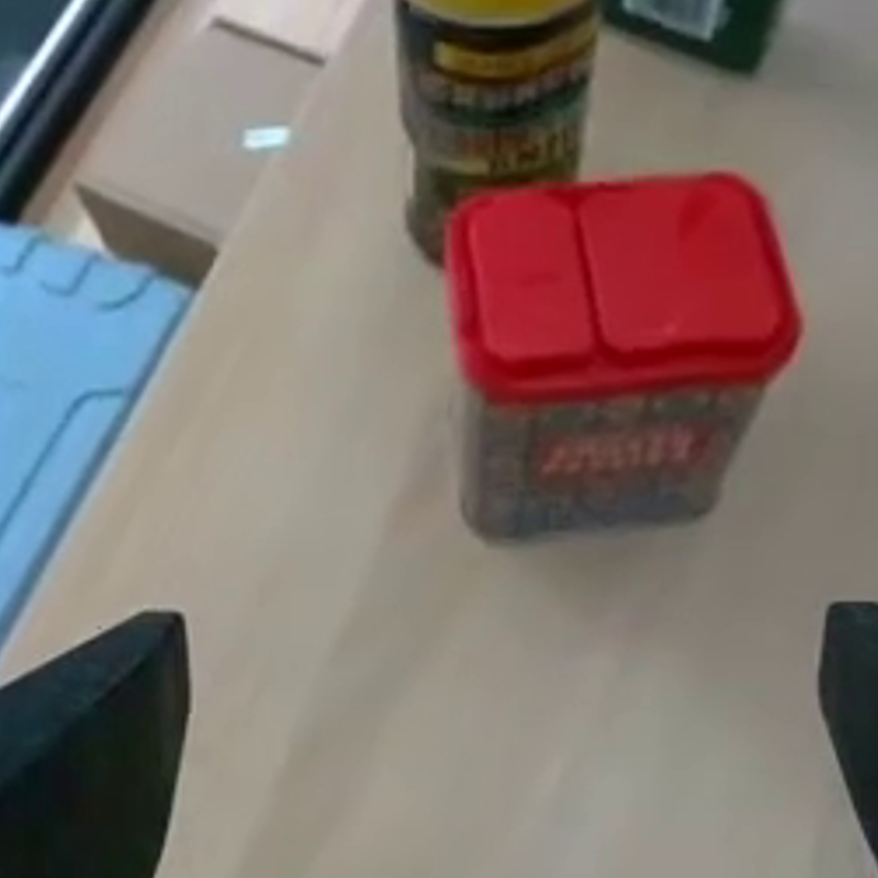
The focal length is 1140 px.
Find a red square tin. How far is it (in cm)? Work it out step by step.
Location: (627, 313)
Edges: (461, 366), (796, 344)
Apparent size = sqrt((796 - 461)^2 + (366 - 344)^2) = 336 px
Real size: about 6.4 cm
Distance = focal length * real size / apparent size = 1140 * 6.4 / 336 = 21.7 cm
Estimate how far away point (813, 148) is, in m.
0.333
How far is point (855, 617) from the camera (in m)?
0.103
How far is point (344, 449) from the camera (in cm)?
29.9
